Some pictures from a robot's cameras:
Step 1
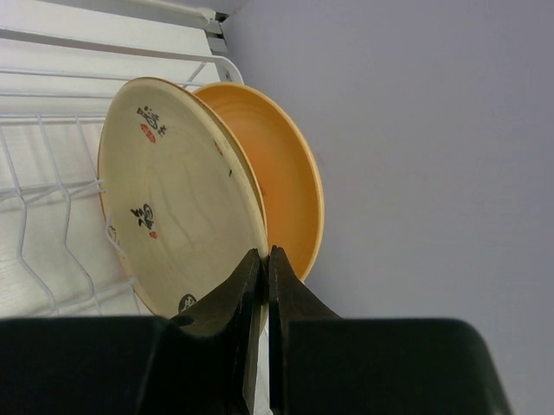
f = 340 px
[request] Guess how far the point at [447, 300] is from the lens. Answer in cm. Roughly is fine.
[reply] Approx. 41cm.
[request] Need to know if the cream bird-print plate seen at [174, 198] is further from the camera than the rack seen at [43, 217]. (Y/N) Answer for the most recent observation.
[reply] N.
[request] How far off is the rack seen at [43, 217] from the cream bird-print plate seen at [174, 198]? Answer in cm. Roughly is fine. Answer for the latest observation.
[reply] Approx. 16cm.
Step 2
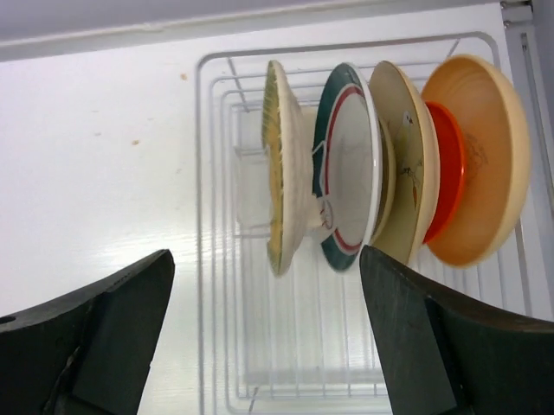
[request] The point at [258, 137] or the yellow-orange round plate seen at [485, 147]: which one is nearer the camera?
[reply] The yellow-orange round plate seen at [485, 147].
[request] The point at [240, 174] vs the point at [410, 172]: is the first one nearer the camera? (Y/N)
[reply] N.
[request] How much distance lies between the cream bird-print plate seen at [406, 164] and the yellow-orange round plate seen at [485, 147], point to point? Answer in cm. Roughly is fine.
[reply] Approx. 6cm.
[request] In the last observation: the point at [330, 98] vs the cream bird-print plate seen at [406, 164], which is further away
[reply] The point at [330, 98].
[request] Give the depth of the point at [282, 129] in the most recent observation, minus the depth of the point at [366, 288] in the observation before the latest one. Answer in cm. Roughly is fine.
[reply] -25cm.
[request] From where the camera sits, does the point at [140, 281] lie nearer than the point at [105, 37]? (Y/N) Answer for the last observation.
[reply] Y.
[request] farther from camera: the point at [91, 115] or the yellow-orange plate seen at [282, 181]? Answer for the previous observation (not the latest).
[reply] The point at [91, 115].
